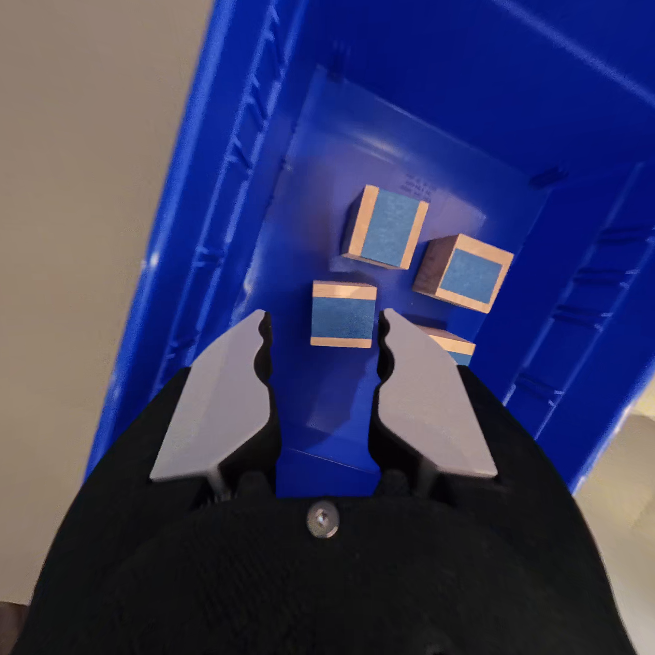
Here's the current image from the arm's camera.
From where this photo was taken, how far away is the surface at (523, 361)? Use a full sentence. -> The distance between the lens and the surface at (523, 361) is 6.9 in.
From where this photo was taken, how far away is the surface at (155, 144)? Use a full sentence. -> The distance between the lens and the surface at (155, 144) is 7.0 in.
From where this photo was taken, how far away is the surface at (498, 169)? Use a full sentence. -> The distance between the lens and the surface at (498, 169) is 7.6 in.
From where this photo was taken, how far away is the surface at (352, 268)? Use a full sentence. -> The distance between the lens and the surface at (352, 268) is 7.9 in.
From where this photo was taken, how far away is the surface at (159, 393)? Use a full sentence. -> The distance between the lens and the surface at (159, 393) is 3.2 in.
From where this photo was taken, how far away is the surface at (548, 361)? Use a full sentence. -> The distance between the lens and the surface at (548, 361) is 6.4 in.
